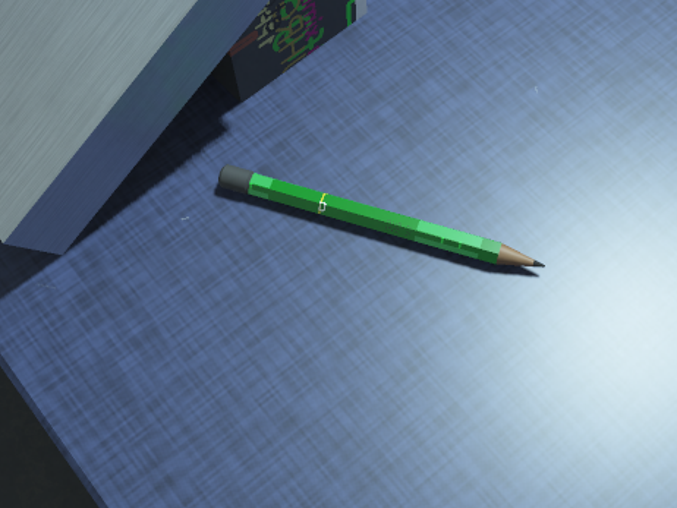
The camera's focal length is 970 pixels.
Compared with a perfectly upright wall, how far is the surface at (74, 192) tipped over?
0 deg
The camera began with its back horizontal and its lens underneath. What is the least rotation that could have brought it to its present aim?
27 deg
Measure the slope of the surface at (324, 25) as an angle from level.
90 deg
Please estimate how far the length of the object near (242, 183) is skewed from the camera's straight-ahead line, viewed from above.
66 deg
